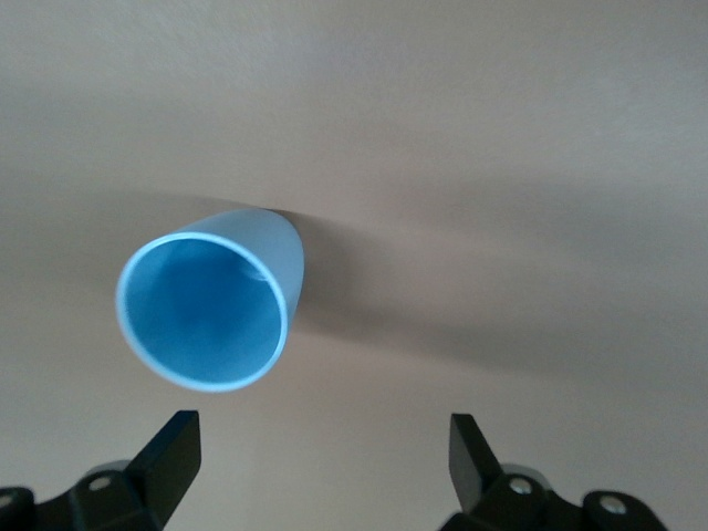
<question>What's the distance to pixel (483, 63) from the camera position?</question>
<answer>0.249 meters.</answer>
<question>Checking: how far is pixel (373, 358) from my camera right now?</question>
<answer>0.320 meters.</answer>
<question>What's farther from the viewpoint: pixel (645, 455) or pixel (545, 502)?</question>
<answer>Pixel (645, 455).</answer>
